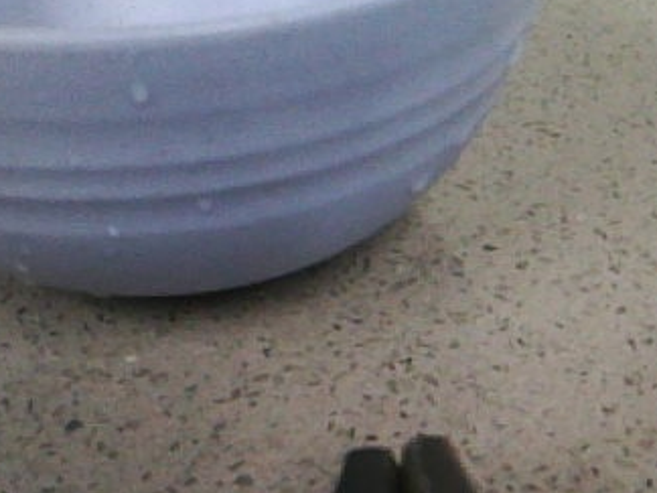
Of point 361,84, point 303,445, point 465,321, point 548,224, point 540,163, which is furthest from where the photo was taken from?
point 540,163

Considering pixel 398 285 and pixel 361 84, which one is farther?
pixel 398 285

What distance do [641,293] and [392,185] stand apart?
0.208ft

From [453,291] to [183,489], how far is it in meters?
0.068

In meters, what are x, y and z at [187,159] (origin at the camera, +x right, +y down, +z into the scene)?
(-0.019, -0.012, 0.140)

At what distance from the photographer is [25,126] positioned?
13.3 cm

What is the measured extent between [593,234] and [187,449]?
0.325ft

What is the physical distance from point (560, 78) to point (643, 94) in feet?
0.075

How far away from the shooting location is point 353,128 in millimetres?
147

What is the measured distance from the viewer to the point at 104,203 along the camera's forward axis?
14.6cm

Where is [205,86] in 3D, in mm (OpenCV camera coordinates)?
(-16, -21, 130)

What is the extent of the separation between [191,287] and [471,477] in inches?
2.25

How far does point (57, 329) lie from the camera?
0.193 meters

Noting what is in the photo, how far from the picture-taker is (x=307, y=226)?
163 mm

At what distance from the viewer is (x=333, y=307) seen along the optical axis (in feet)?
0.641

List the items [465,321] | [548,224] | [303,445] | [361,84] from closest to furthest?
[361,84], [303,445], [465,321], [548,224]

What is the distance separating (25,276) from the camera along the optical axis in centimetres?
16.9

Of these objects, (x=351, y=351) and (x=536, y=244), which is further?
(x=536, y=244)

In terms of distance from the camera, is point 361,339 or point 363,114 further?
point 361,339

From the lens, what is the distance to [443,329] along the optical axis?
7.46 inches

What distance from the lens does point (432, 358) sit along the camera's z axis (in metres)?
0.183

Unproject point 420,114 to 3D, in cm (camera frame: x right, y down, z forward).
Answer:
(1.4, -2.1, 15.4)

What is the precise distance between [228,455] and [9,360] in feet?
0.158
